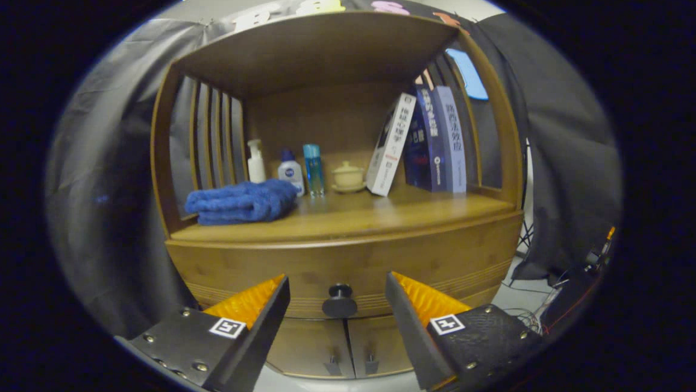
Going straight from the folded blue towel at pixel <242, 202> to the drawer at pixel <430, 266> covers 27.3 cm.
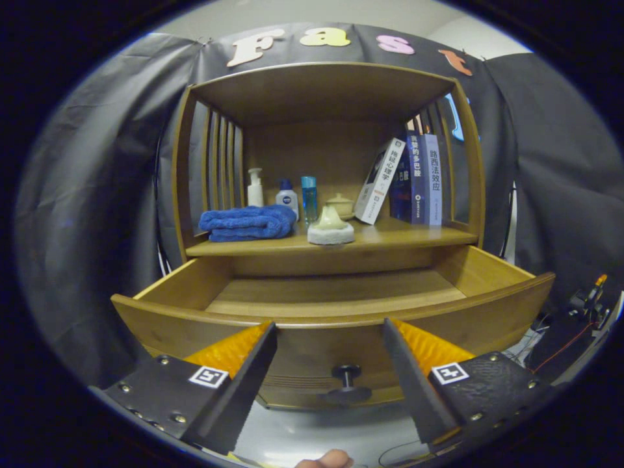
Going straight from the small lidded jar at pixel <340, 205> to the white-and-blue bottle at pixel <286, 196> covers 15.2 cm.
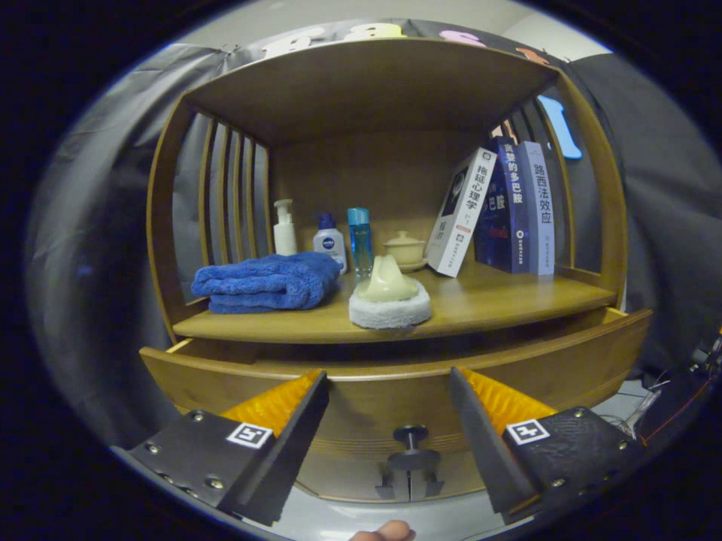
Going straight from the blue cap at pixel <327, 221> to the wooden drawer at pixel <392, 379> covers 38.8 cm.
